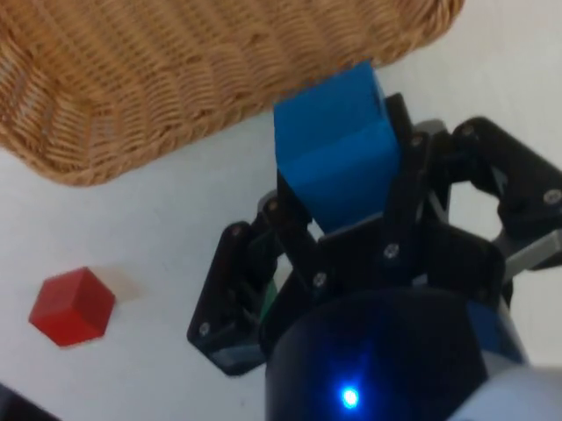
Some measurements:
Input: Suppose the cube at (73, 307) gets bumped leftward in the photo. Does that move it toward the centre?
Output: no
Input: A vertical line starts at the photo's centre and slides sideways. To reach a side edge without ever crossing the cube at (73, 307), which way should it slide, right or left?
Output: right
